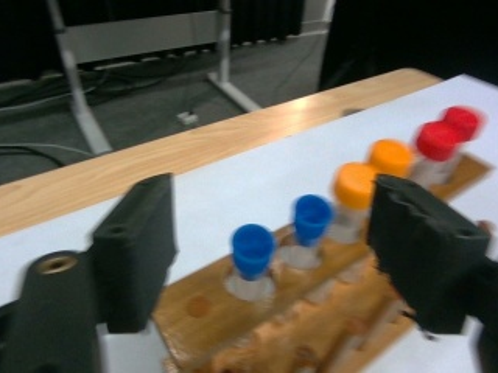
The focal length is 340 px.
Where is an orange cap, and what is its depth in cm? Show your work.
Position in the image: (357, 174)
Edge pixels: (349, 208), (358, 163)
Size in the image = √((358 - 349)² + (208 - 163)²) = 46 px
Actual size ≈ 2.1 cm
Distance from the camera = focal length · actual size / size in the image = 340 · 2.1 / 46 = 15.5 cm
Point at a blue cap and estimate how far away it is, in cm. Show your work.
Position in the image: (254, 241)
Edge pixels: (253, 224), (253, 278)
Size in the image = 278 - 224 = 54 px
Actual size ≈ 2.1 cm
Distance from the camera = focal length · actual size / size in the image = 340 · 2.1 / 54 = 13.2 cm
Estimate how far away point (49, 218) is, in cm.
31.0
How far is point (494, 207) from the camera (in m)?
0.330
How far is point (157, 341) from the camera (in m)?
0.212
